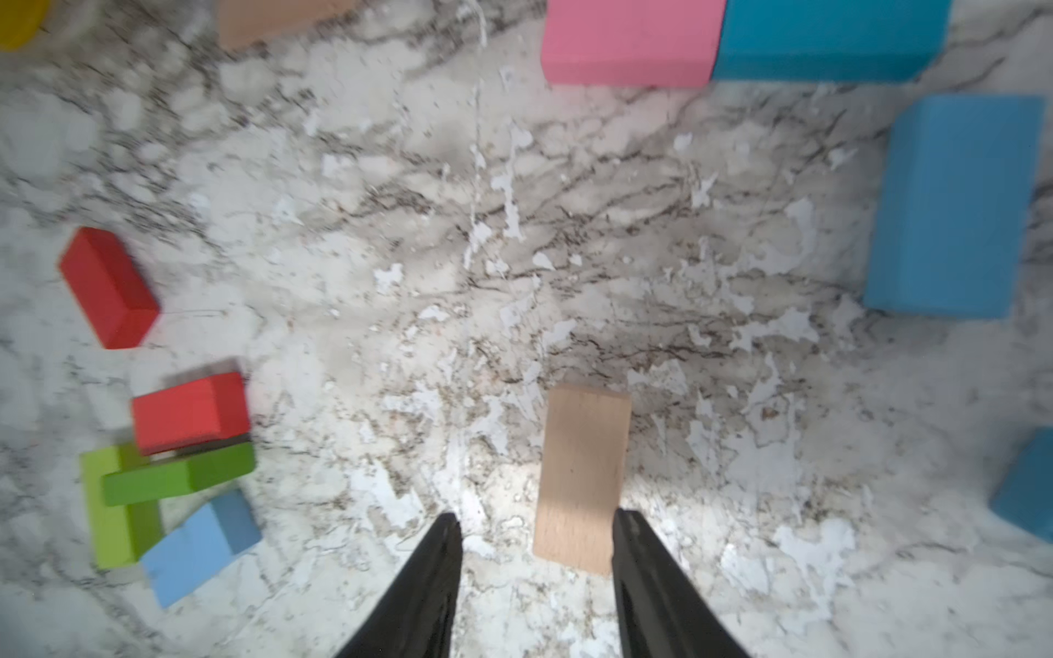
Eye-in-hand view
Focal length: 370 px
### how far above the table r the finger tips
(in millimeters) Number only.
54

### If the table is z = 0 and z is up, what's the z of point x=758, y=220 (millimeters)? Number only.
0

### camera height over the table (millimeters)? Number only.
146

